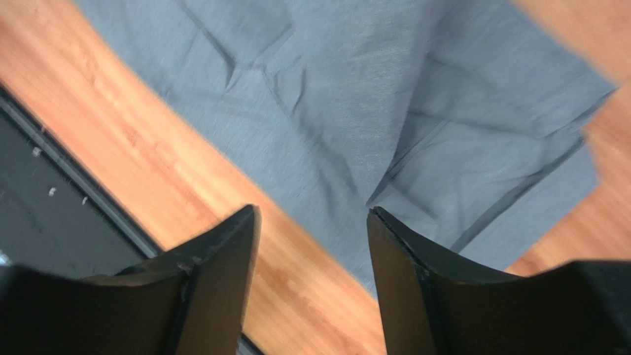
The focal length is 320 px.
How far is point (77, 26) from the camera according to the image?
0.314 m

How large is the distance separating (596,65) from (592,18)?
3.9 centimetres

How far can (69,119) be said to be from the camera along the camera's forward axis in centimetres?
32.6

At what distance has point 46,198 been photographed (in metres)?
0.336

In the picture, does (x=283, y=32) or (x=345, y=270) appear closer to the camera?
(x=283, y=32)

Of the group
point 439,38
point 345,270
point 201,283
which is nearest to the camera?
point 201,283

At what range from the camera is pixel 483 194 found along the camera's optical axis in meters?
0.280

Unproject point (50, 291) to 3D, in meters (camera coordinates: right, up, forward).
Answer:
(-0.032, -0.014, 0.039)

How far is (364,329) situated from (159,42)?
1.129ft

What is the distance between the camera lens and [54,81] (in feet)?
1.061

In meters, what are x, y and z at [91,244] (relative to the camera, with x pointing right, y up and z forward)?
(-0.235, -0.073, 0.336)

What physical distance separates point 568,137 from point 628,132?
0.062 metres

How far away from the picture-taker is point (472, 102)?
10.46 inches

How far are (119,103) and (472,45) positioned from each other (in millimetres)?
336

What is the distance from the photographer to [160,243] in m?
0.331

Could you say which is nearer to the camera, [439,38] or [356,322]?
[439,38]

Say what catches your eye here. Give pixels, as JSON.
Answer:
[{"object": "grey cloth", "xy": [356, 96]}]

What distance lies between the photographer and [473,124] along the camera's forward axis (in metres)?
0.268
